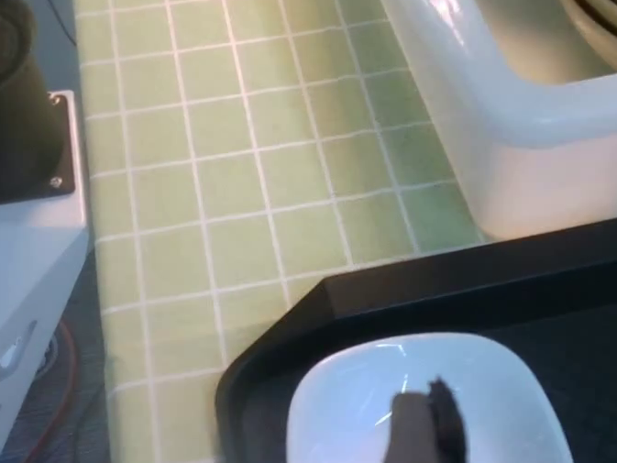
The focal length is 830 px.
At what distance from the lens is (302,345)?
39.0 centimetres

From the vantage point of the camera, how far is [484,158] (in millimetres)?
372

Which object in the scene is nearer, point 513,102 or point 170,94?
point 513,102

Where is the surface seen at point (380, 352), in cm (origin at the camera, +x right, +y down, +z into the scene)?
(3.3, 5.5, 37.9)

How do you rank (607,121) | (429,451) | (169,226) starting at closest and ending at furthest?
1. (429,451)
2. (607,121)
3. (169,226)

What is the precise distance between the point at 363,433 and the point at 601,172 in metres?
0.16

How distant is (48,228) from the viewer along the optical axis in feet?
1.50

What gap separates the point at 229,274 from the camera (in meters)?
0.43

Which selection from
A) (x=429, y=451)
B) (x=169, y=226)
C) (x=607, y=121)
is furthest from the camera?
(x=169, y=226)

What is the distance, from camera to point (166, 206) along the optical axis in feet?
1.50

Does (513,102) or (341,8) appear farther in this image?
(341,8)

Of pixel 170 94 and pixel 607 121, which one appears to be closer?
pixel 607 121

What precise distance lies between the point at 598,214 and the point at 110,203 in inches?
10.14

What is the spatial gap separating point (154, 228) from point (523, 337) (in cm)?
20.0

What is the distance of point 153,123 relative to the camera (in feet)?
1.60

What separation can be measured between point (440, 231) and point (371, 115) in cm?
8.8

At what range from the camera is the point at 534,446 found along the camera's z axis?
360mm

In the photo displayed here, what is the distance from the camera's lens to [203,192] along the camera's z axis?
461mm

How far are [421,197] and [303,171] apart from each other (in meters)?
0.07

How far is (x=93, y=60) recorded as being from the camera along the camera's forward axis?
1.686ft

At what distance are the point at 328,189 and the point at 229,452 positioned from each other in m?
0.16

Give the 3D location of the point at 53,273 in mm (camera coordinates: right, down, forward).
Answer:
(-138, 23, 451)

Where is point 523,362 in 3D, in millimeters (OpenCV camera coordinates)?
(97, 59, 376)
